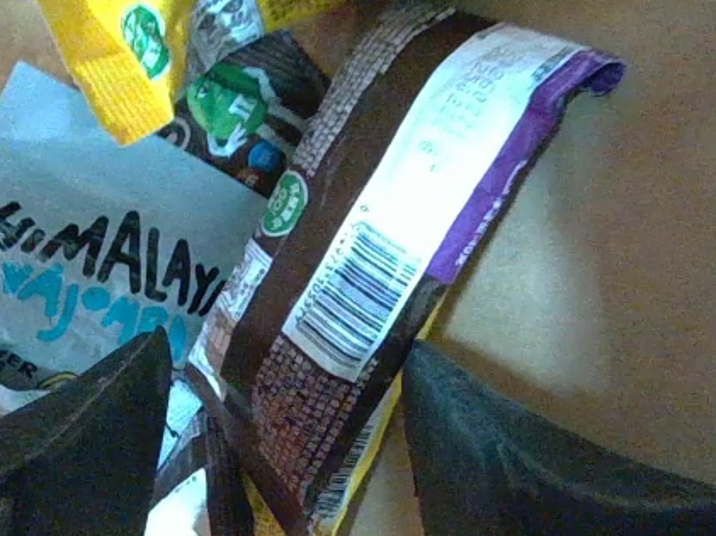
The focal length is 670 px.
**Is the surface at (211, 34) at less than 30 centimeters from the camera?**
yes

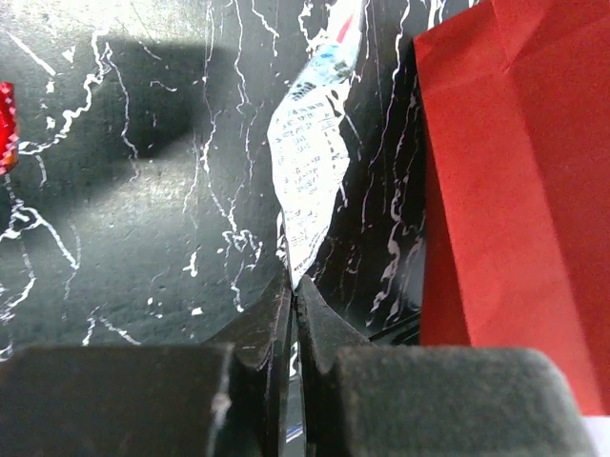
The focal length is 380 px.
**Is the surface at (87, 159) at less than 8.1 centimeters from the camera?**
no

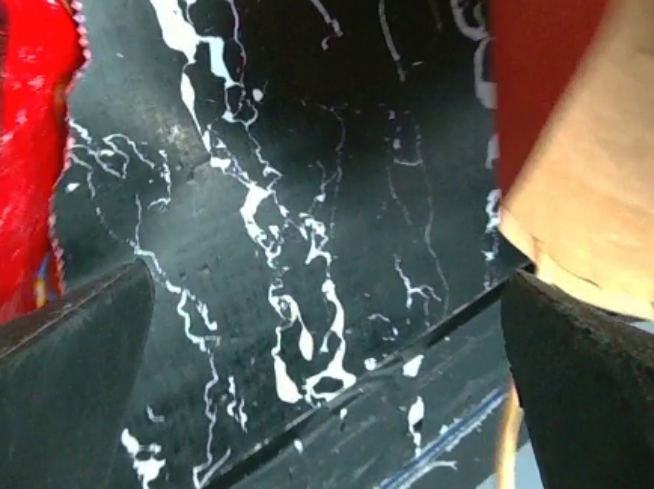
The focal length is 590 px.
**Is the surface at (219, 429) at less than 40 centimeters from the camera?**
yes

